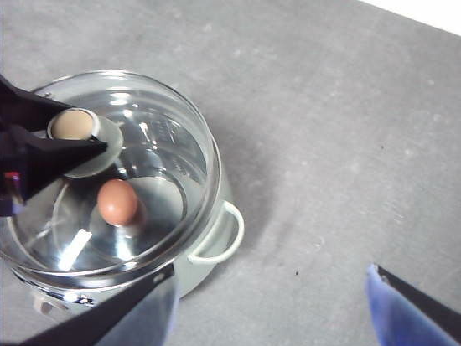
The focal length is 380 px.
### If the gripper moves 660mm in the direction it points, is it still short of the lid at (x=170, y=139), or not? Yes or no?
No.

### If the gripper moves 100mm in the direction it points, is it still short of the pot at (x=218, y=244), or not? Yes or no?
Yes.

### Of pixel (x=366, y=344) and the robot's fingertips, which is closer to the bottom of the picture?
Pixel (x=366, y=344).

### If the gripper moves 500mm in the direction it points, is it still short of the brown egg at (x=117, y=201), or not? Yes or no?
No.

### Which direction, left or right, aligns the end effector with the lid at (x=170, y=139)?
left

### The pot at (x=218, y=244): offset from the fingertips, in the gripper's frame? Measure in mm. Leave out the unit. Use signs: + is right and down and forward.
[-58, 117, 243]

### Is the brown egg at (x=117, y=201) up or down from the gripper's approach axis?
down

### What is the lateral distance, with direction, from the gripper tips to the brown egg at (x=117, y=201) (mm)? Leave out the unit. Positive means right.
-175

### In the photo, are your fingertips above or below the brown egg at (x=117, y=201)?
Below.

